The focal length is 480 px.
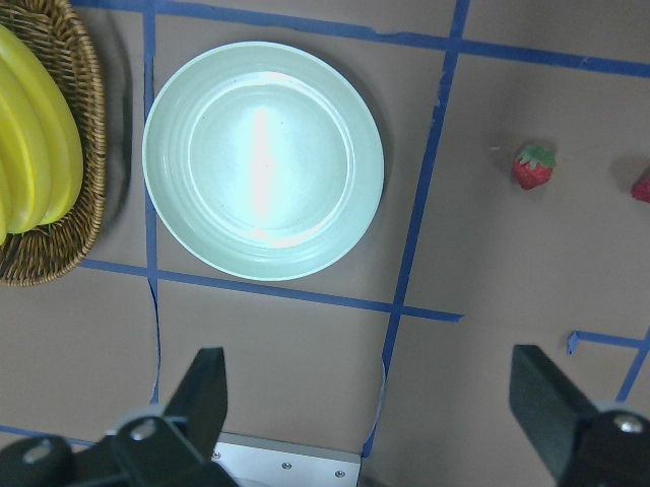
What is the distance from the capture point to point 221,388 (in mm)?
139

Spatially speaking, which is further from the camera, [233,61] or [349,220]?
[349,220]

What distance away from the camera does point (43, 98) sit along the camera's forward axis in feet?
1.166

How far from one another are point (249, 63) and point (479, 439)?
1.431ft

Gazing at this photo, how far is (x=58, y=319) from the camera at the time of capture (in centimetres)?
48.5

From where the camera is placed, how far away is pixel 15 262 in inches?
17.03

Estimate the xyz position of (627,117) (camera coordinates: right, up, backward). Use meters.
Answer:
(0.230, 0.098, -0.370)

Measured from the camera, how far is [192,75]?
362mm

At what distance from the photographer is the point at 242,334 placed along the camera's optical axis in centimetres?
47.5

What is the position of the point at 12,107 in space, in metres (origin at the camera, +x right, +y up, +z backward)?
(-0.222, 0.094, -0.328)

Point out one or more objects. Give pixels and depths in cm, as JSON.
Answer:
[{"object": "plate", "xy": [263, 159], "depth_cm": 39.7}]

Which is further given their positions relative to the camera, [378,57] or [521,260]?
[521,260]

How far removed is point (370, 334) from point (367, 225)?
0.125 meters

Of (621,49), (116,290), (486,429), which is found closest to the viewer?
(621,49)

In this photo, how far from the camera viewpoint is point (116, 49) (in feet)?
1.243

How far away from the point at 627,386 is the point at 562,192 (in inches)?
8.64

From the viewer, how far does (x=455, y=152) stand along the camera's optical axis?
390mm

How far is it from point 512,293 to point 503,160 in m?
0.126
